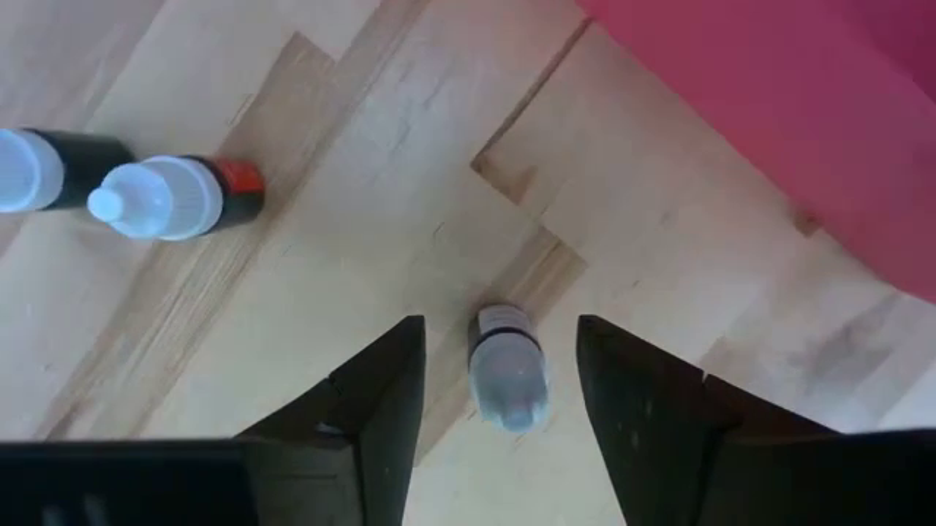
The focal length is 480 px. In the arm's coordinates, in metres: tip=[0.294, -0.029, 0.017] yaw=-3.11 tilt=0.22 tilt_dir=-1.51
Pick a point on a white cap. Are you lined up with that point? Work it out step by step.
White cap: pixel (31, 161)
Spot straight below the gripper: (512, 342)
Error right in the picture: about -0.101 m
Error up in the picture: about 0.041 m
Picture right, in the arm's axes = (cos(yaw), sin(yaw)) = (cos(-3.11), sin(-3.11)) = (-1.000, -0.032)
Picture up, in the arm's axes = (-sin(yaw), cos(yaw)) = (0.032, -1.000)
Move = error right * picture right + error up * picture up = -0.101 * (-1.000, -0.032) + 0.041 * (0.032, -1.000) = (0.102, -0.038) m
Target = tip + move = (0.294, -0.029) + (0.102, -0.038) = (0.396, -0.067) m
Length of the move = sqrt(0.102^2 + (-0.038)^2) = 0.109 m
Lined up (within 0.02 m)? 0.109 >= 0.02, so no
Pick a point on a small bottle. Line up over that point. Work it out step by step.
Small bottle: pixel (167, 197)
Spot straight below the gripper: (512, 342)
Error right in the picture: about -0.068 m
Error up in the picture: about 0.033 m
Picture right, in the arm's axes = (cos(yaw), sin(yaw)) = (cos(-3.11), sin(-3.11)) = (-1.000, -0.032)
Picture up, in the arm's axes = (-sin(yaw), cos(yaw)) = (0.032, -1.000)
Move = error right * picture right + error up * picture up = -0.068 * (-1.000, -0.032) + 0.033 * (0.032, -1.000) = (0.069, -0.031) m
Target = tip + move = (0.294, -0.029) + (0.069, -0.031) = (0.363, -0.060) m
Length of the move = sqrt(0.069^2 + (-0.031)^2) = 0.076 m
Lined up before moving (within 0.02 m)? 0.076 >= 0.02, so no
